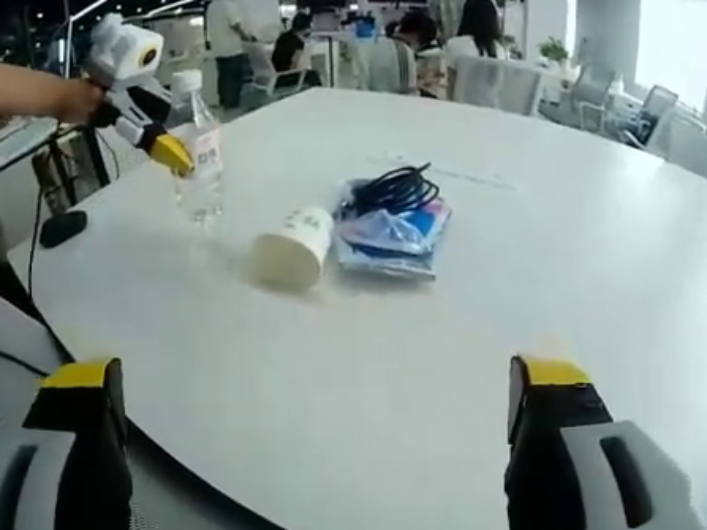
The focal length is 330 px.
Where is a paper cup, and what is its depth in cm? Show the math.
Location: (287, 257)
Edges: (282, 287), (299, 209)
Apparent span = √((299 − 282)² + (287 − 209)²) = 80 px
Actual span ≈ 8.5 cm
Distance from the camera = focal length × actual span ÷ apparent span = 330 × 8.5 ÷ 80 = 35.1 cm
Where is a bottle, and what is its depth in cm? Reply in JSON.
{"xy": [200, 192], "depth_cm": 34.7}
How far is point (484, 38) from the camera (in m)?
1.34
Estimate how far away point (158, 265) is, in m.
0.38
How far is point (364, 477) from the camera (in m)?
0.17
